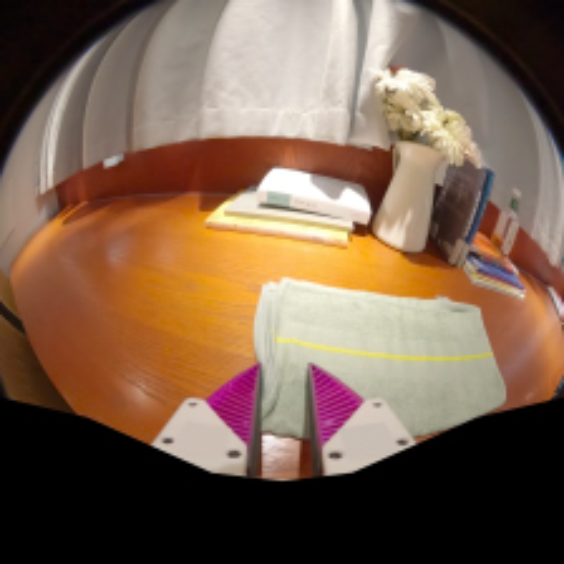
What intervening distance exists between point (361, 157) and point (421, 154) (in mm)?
195

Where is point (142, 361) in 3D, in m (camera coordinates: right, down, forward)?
(-0.155, 0.088, 0.195)

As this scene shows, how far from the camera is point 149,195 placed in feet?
2.000

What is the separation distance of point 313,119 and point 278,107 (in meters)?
0.090

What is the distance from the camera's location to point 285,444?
0.488ft

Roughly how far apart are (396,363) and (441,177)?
1.519ft

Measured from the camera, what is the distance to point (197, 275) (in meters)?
0.308

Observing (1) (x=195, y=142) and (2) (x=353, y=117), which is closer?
(2) (x=353, y=117)

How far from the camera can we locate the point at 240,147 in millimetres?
490

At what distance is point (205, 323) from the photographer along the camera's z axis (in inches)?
9.62

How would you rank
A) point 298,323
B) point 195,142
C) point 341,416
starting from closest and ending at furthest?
point 341,416 → point 298,323 → point 195,142

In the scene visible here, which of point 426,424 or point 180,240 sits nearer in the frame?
point 426,424

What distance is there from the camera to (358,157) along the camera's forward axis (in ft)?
1.476

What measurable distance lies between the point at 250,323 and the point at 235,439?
0.180 m

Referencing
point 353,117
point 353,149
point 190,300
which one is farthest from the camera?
point 353,149

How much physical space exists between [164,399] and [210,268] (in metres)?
0.205

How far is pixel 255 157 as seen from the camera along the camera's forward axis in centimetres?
50.1

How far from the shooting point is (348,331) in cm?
24.2

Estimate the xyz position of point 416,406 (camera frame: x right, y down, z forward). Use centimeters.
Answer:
(13.6, 12.7, 16.3)

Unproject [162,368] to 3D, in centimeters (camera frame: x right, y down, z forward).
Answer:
(-12.6, 9.2, 19.3)

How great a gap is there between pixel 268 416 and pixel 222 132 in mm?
452

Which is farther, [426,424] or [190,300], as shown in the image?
[190,300]

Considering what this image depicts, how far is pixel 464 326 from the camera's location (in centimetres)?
23.6
